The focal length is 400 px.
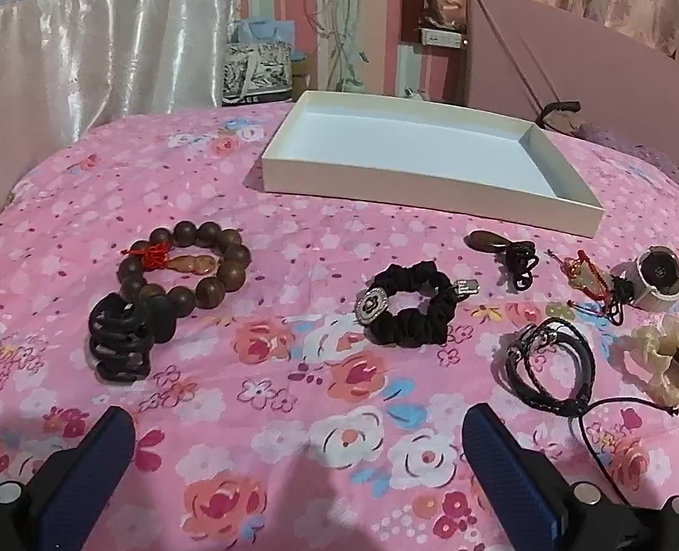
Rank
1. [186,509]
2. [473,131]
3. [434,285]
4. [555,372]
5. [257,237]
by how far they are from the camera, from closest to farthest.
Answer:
[186,509], [555,372], [434,285], [257,237], [473,131]

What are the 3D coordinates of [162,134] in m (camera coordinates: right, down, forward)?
(-0.236, -0.197, 0.487)

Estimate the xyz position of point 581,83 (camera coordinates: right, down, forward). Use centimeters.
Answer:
(100.8, -78.9, 128.2)

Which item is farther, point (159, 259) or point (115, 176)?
point (115, 176)

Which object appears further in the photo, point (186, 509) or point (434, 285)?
point (434, 285)

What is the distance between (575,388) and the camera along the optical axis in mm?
219

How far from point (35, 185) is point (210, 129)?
24.3cm

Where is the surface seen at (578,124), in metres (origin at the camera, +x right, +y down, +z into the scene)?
(0.971, -0.610, 1.316)

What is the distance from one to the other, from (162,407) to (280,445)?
0.070 meters

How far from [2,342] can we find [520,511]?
31.4 cm

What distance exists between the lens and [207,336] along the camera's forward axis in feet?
0.782

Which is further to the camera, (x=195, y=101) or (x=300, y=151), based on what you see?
(x=195, y=101)

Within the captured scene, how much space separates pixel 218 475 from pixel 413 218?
26.9cm

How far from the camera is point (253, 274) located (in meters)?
0.288

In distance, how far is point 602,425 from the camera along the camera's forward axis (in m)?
0.197

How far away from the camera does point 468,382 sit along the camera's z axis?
222 millimetres

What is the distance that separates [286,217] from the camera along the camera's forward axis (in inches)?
13.57

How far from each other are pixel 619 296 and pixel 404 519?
267 mm

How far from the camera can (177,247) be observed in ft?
1.016

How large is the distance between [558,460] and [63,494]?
0.225 meters

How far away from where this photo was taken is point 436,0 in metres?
1.209

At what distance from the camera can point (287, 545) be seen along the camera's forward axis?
14.7 cm

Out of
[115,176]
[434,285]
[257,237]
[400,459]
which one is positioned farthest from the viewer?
[115,176]
